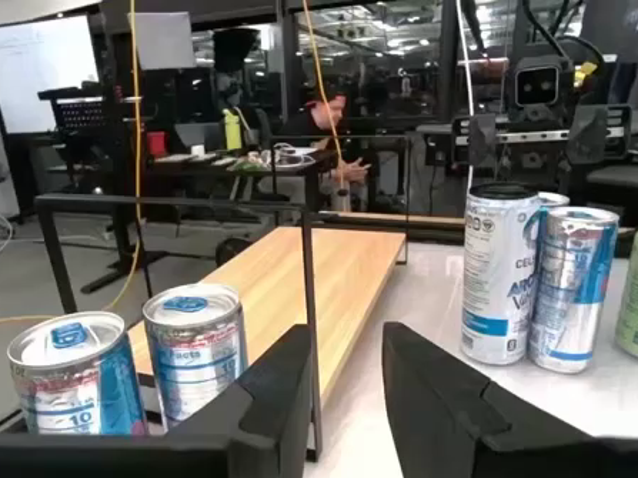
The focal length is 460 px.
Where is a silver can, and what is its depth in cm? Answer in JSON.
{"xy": [583, 229], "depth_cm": 35.4}
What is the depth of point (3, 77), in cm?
366.4
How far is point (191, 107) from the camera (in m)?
3.508
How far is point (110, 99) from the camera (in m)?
2.187
